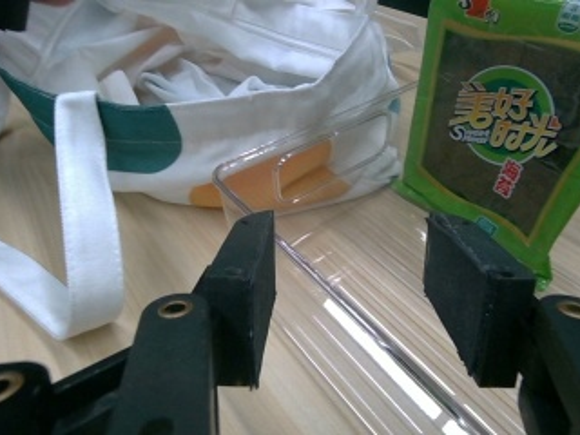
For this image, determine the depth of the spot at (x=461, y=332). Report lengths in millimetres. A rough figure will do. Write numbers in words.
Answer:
eighty-two millimetres
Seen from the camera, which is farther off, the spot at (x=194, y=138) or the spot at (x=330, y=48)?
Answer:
the spot at (x=330, y=48)
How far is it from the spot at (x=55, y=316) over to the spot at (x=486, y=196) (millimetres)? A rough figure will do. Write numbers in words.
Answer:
two hundred forty-one millimetres
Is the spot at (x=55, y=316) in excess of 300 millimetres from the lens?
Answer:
no
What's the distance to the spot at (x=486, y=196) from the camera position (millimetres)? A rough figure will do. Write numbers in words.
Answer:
two hundred twelve millimetres
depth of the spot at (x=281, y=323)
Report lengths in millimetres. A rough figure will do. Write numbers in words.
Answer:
two hundred eight millimetres
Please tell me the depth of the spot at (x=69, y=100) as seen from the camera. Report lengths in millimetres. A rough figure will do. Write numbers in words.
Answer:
two hundred fourteen millimetres
